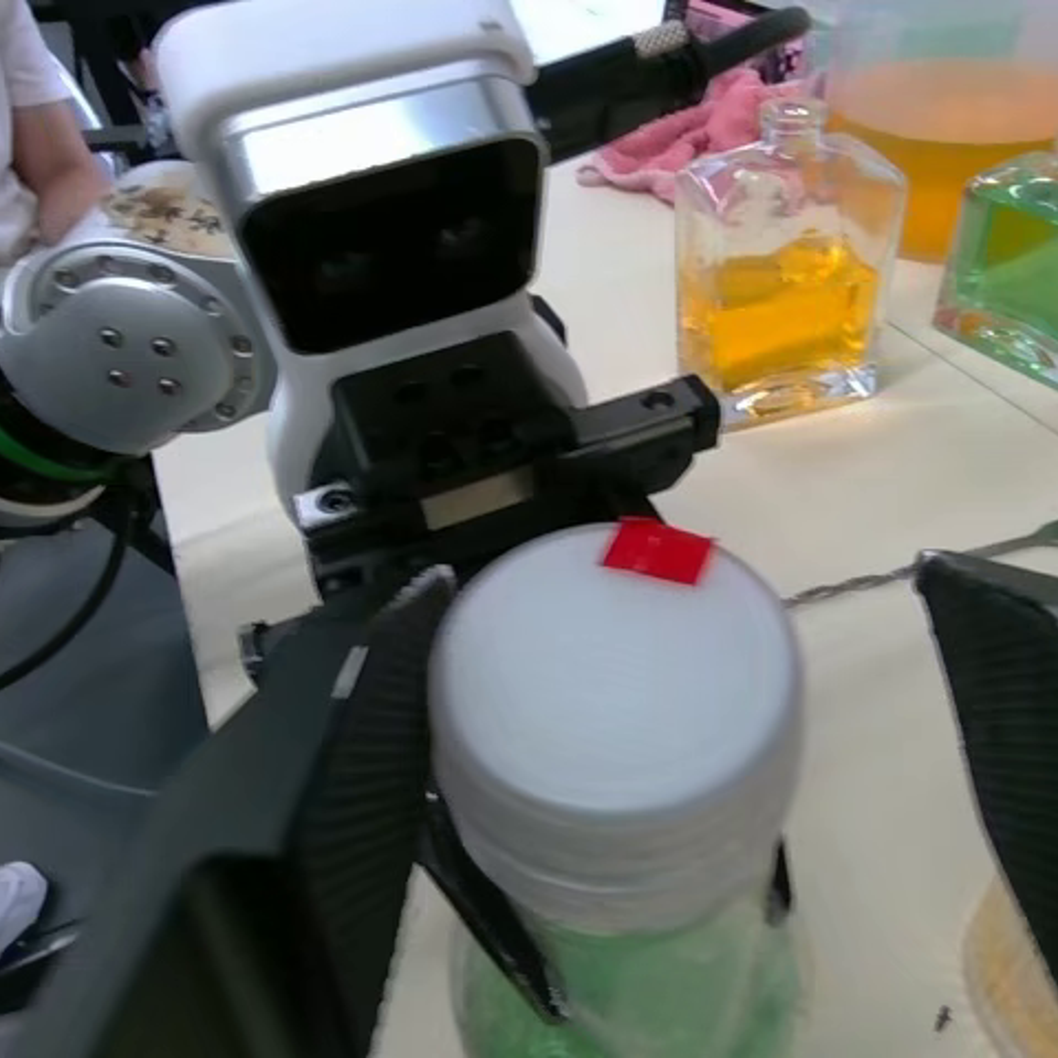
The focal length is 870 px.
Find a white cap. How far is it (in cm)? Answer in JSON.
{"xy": [616, 710], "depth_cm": 8.6}
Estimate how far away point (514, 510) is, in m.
0.145
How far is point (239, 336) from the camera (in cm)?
22.6
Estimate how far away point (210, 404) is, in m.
0.234
